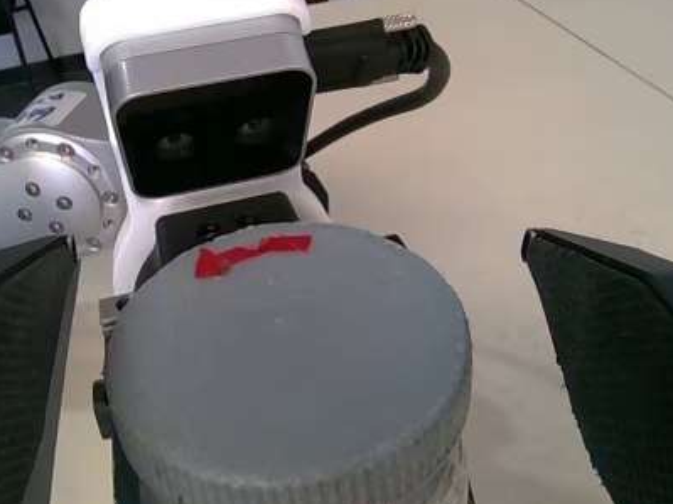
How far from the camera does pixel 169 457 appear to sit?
71 mm

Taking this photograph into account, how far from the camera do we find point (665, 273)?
8.1 centimetres

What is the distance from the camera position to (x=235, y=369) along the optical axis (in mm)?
79

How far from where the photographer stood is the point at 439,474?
0.265ft

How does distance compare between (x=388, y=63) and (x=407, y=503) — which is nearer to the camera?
(x=407, y=503)

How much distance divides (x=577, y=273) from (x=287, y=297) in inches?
1.52

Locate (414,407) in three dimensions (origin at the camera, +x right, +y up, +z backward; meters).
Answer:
(0.008, -0.017, -0.076)

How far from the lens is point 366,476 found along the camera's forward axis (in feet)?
0.233

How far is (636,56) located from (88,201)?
1.470 feet

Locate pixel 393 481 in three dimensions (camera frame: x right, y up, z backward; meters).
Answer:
(0.006, -0.024, -0.074)

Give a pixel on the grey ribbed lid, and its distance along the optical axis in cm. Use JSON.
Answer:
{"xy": [287, 339], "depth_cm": 8.3}

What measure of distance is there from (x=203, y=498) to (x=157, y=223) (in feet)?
0.313

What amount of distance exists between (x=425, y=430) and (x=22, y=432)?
0.046 meters

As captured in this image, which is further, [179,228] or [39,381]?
[179,228]

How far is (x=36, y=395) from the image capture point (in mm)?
80

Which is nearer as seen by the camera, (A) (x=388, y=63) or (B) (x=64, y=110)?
(A) (x=388, y=63)

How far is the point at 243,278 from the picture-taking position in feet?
0.299

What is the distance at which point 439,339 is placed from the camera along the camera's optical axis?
0.083 m
